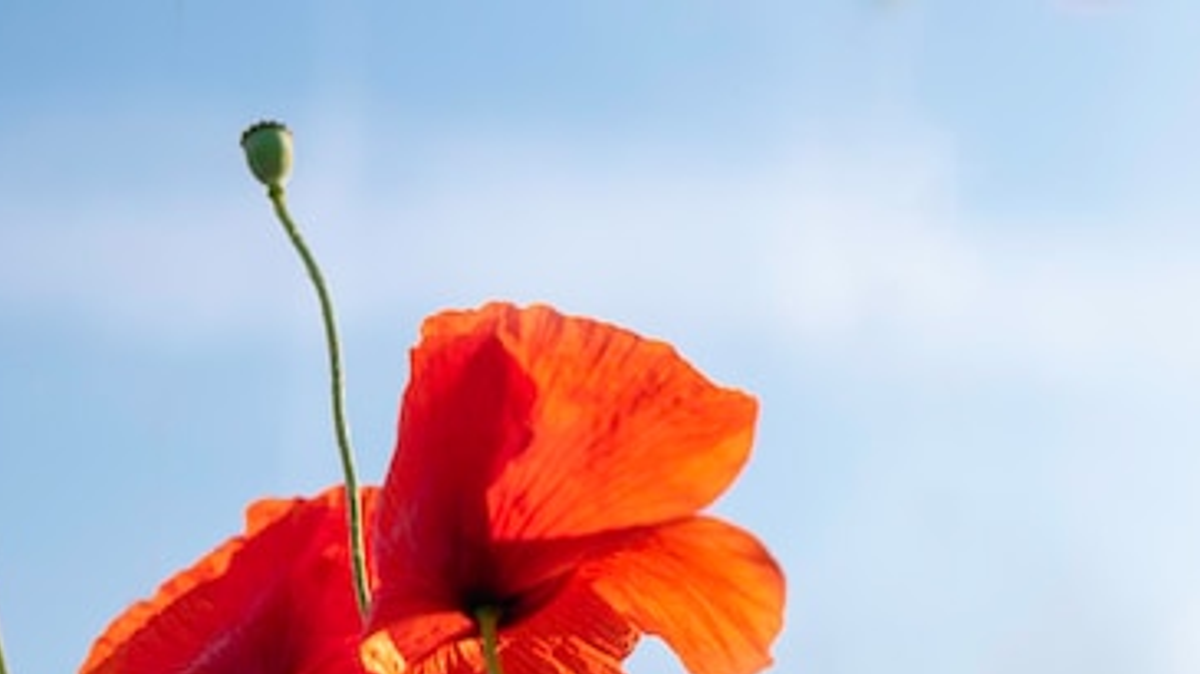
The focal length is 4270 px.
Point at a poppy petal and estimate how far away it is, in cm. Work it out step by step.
Pixel: (563, 425)
Edge pixels: (406, 409), (751, 445)
Span in pixels = √((751 - 406)² + (445 - 409)²) = 347 px
Actual span ≈ 4.8 cm
Distance from the camera = focal length · actual span / span in pixels = 4270 · 4.8 / 347 = 59.1 cm
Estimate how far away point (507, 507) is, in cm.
58.8
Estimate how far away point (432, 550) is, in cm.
58.2
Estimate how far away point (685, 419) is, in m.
0.580
